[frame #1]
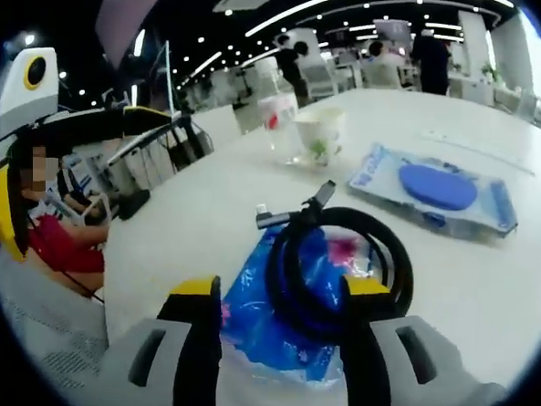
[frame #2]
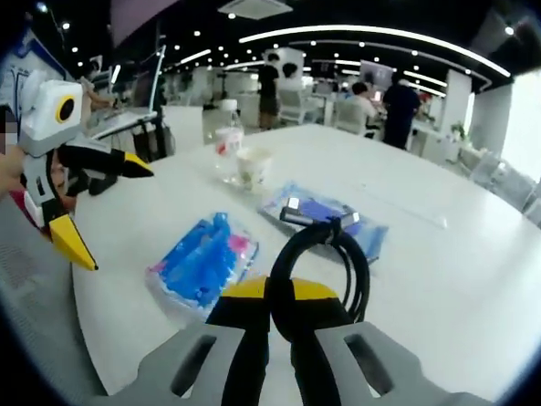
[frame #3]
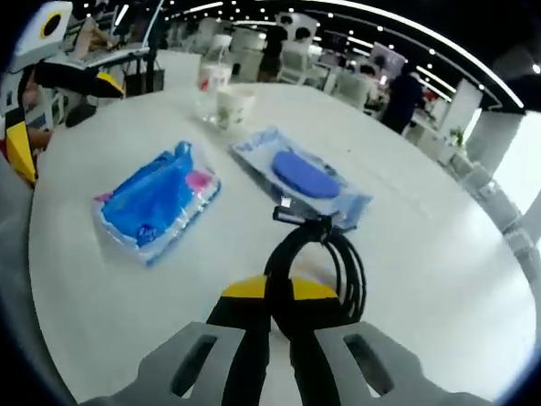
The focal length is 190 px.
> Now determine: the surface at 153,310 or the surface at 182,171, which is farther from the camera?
My answer is the surface at 182,171.
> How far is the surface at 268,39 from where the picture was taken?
The camera is 2529 millimeters from the surface at 268,39.
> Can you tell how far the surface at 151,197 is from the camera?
The surface at 151,197 sits about 165 millimeters away.
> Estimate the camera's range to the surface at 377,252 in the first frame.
Estimated at 132 millimeters.
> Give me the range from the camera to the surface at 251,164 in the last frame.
The surface at 251,164 in the last frame sits about 255 millimeters away.
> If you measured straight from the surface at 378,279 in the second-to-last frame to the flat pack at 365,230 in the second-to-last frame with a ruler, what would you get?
About 92 millimeters apart.
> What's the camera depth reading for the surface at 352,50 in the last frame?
Approximately 3687 millimeters.
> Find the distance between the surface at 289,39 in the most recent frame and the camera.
2381 millimeters, roughly.
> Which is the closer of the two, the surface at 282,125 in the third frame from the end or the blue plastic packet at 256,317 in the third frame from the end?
The blue plastic packet at 256,317 in the third frame from the end sits closer.
